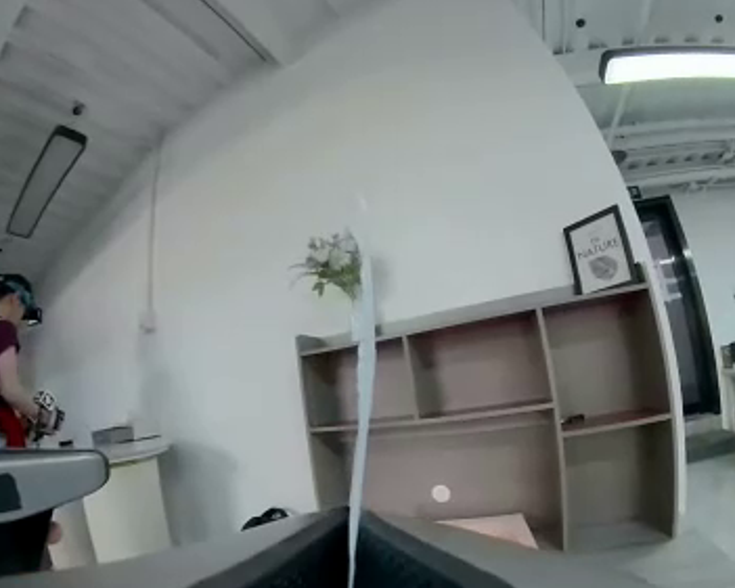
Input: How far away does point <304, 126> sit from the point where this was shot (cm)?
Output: ~130.6cm
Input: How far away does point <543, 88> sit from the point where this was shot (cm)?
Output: ~94.2cm
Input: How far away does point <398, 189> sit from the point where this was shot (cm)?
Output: ~104.1cm
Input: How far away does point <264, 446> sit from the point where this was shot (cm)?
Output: ~101.6cm
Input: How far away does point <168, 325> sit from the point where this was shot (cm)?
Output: ~138.5cm
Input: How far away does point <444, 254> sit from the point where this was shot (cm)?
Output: ~92.8cm
